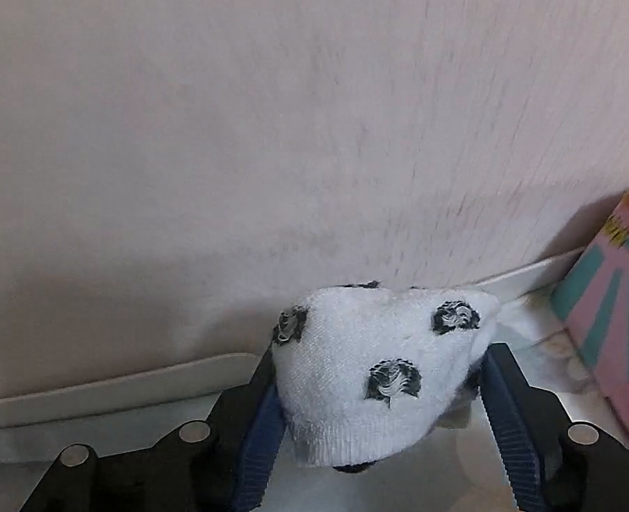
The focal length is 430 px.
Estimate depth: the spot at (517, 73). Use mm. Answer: Its depth is about 134 mm.
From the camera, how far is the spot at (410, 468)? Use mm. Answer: 188 mm from the camera.
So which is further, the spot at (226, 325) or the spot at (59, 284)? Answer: I'd go with the spot at (226, 325).
